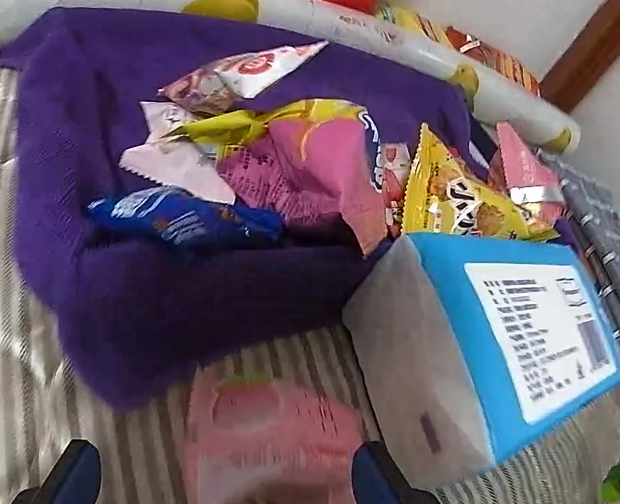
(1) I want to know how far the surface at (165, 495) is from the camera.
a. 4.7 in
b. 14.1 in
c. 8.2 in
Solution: a
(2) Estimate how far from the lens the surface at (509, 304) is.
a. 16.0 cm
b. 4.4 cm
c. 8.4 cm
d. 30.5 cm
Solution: a
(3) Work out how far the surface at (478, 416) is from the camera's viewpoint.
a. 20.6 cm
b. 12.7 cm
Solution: b
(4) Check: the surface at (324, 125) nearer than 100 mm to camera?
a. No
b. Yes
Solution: a
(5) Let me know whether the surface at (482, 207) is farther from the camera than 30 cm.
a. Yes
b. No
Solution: b
